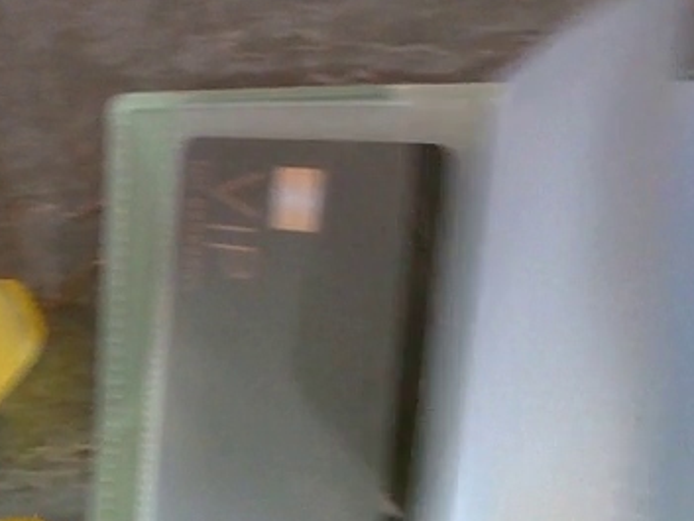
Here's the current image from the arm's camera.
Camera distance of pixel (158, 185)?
5.8 in

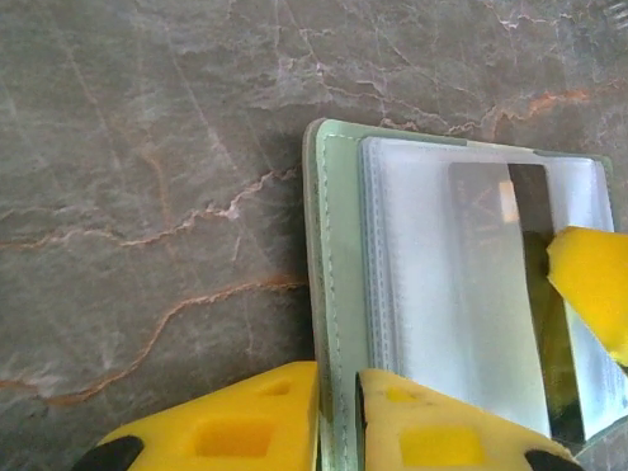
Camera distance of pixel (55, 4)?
3.0 in

